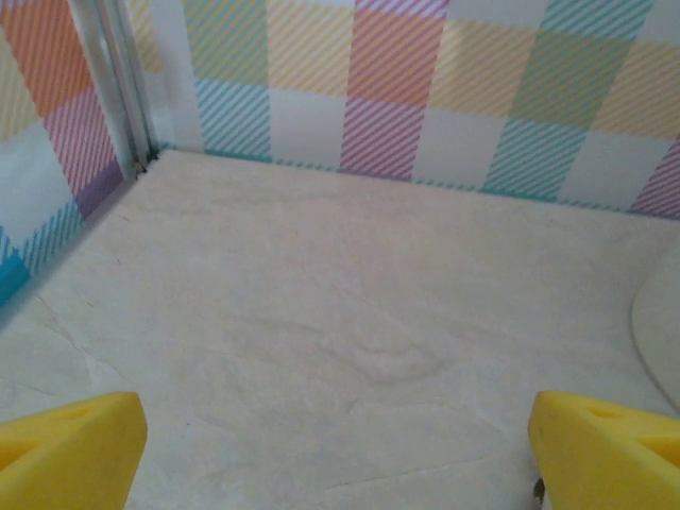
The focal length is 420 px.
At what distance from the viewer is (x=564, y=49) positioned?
39.6 cm

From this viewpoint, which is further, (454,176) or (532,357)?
(454,176)

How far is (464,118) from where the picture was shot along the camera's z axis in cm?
45.3

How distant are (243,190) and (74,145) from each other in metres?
0.181

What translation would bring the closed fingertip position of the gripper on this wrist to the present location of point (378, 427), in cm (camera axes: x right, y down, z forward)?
(2.8, 7.4, 17.2)

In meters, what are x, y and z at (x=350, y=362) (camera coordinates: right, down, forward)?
(0.012, 0.076, 0.299)

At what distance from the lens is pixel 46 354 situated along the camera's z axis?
0.286 meters

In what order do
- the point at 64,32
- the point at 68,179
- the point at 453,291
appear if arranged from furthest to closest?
the point at 68,179, the point at 64,32, the point at 453,291

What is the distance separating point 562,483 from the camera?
0.267 ft

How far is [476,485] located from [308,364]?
12.8 centimetres

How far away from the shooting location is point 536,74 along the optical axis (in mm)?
414

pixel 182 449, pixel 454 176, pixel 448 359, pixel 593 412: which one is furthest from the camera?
pixel 454 176

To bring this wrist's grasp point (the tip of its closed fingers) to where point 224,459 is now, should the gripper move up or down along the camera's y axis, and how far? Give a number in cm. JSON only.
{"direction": "down", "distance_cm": 8.4}

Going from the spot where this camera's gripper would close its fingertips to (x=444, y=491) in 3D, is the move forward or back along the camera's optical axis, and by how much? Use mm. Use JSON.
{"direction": "forward", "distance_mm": 147}

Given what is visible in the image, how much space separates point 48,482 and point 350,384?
0.235 metres

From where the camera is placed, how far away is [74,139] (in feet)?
1.414

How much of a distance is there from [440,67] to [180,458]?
1.349 ft

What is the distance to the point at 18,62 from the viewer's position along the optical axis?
1.149ft

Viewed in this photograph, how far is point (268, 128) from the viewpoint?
0.495 meters

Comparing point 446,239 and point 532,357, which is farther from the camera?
point 446,239

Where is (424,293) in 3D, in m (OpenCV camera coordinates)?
(0.077, 0.032, 0.354)

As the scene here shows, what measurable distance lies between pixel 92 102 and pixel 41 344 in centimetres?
28.6

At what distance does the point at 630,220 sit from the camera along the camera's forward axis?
1.496 ft

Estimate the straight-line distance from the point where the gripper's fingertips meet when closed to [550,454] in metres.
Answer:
0.045

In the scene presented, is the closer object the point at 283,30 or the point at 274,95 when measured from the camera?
the point at 283,30

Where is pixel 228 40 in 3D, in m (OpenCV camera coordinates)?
(-0.111, -0.228, 0.437)

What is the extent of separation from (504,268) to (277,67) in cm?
31.2
